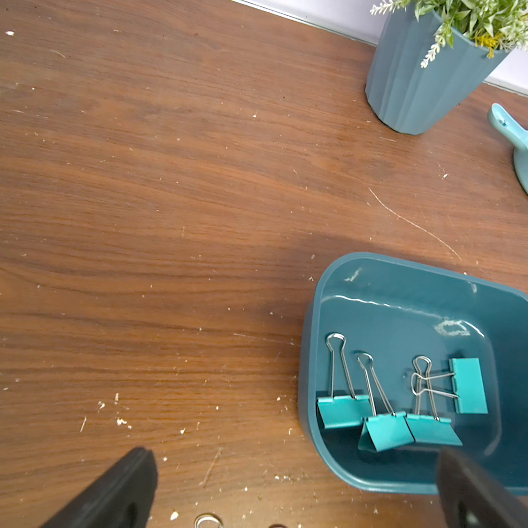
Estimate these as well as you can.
[request] is the teal-green binder clip seen at 430,430 more right than the gripper fingers
A) No B) Yes
[reply] B
[request] Which do the jaws come closer to, the teal binder clip seen at 342,411 or the dark teal storage box seen at 404,309?
A) the teal binder clip B) the dark teal storage box
[reply] A
[request] What distance is the teal-green binder clip seen at 430,430 from the camera at?
A) 188mm B) 278mm
[reply] B
